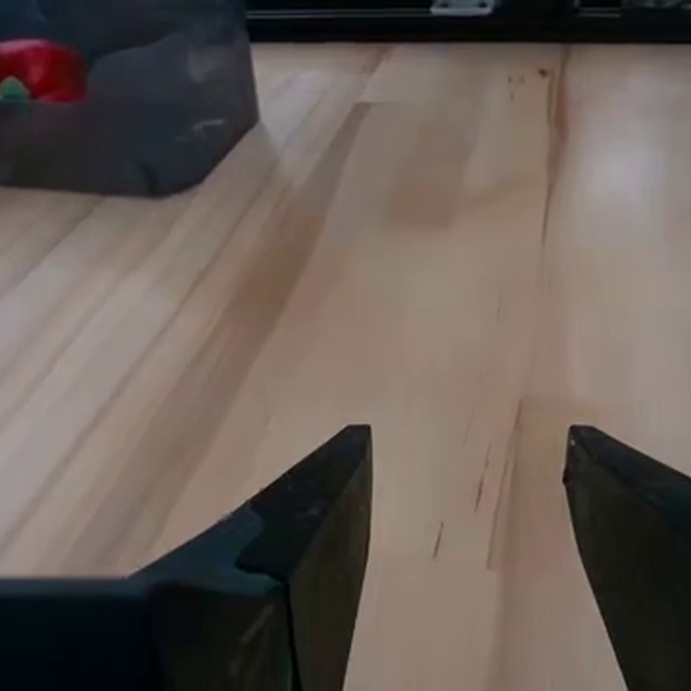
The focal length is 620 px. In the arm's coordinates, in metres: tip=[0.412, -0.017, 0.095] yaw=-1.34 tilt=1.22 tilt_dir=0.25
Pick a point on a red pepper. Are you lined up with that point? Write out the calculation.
Red pepper: at (35, 60)
Spot straight below the gripper: (472, 675)
Error right in the picture ≈ -0.239 m
Error up in the picture ≈ 0.314 m
Picture right, in the arm's axes = (cos(yaw), sin(yaw)) = (cos(-1.34), sin(-1.34)) = (0.229, -0.973)
Picture up, in the arm's axes = (-sin(yaw), cos(yaw)) = (0.973, 0.229)
Move = error right · picture right + error up · picture up = -0.239 · (0.229, -0.973) + 0.314 · (0.973, 0.229) = (0.251, 0.304) m
Goal = tip + move = (0.412, -0.017) + (0.251, 0.304) = (0.663, 0.287) m
Length of the move = √(0.251² + 0.304²) = 0.394 m
Lined up (within 0.02 m)? 0.394 ≥ 0.02, so no
